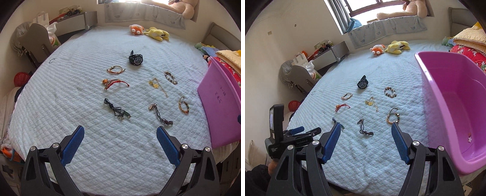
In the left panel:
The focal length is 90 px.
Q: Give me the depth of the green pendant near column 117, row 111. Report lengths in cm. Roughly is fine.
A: About 27 cm
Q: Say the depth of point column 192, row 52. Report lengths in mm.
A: About 631 mm
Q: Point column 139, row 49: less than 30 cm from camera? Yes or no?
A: No
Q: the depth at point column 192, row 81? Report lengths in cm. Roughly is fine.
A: About 37 cm
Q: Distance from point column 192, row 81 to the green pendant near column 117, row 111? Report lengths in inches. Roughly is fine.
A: About 17 in
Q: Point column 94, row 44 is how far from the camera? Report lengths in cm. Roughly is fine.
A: About 55 cm
